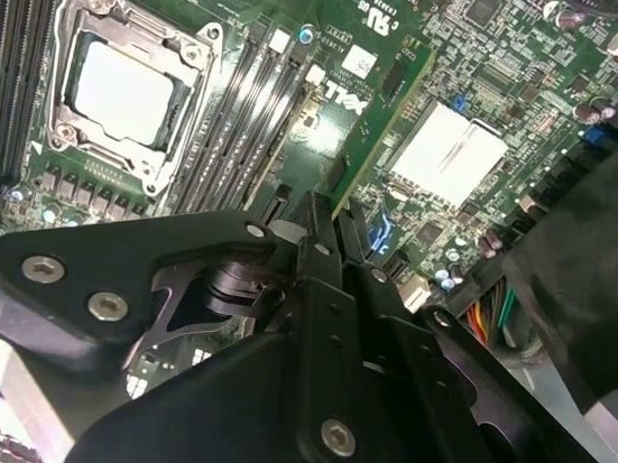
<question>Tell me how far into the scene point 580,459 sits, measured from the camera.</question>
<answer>~0.091 meters</answer>
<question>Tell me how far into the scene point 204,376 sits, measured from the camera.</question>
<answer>~0.073 meters</answer>
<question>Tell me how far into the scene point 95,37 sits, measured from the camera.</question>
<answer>~0.207 meters</answer>
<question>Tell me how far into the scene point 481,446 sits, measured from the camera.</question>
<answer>~0.076 meters</answer>
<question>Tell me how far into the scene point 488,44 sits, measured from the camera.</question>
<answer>~0.209 meters</answer>
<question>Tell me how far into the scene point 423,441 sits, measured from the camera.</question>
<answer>~0.075 meters</answer>
